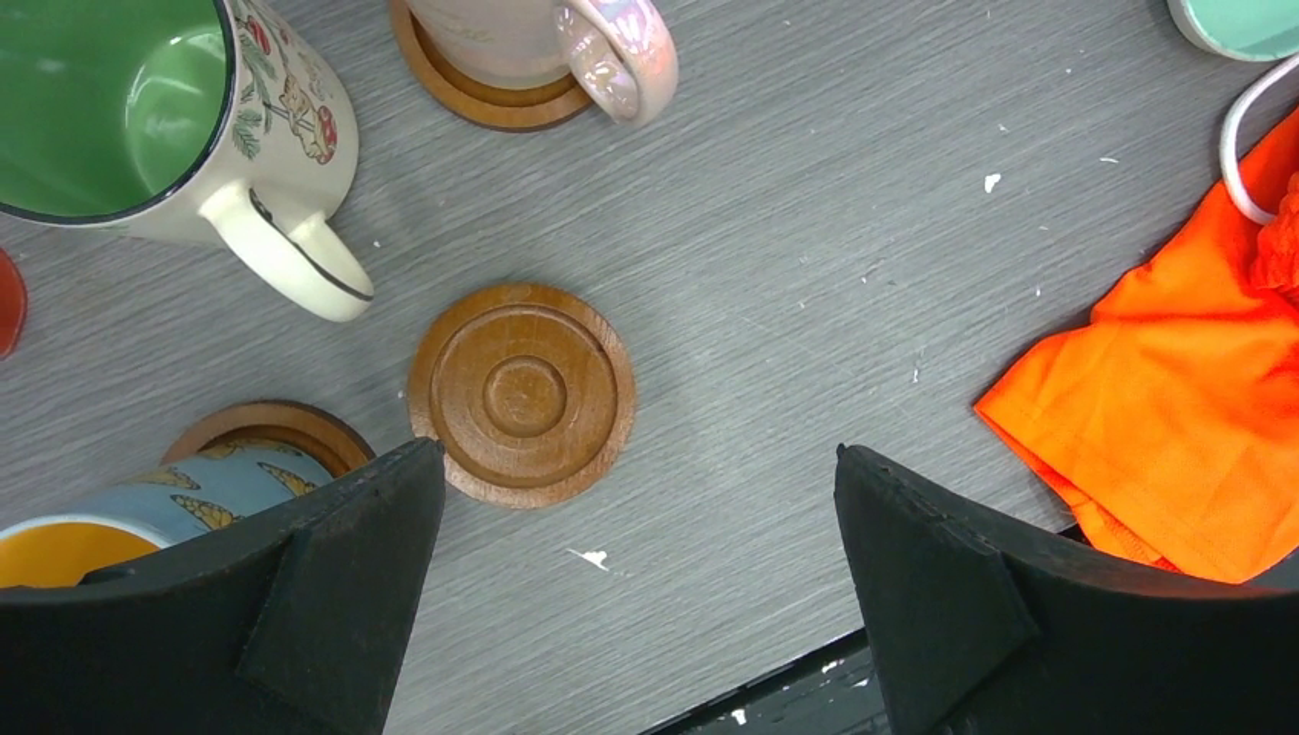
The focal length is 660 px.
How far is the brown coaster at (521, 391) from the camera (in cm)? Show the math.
Real span: about 10.8 cm
Edges: (458, 302), (587, 486)
Apparent span = sqrt((587 - 458)^2 + (486 - 302)^2) = 225 px
Distance from the camera = focal length * real span / apparent span = 660 * 10.8 / 225 = 31.7 cm
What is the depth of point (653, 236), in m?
0.325
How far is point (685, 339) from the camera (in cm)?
33.2
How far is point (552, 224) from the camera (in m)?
0.321
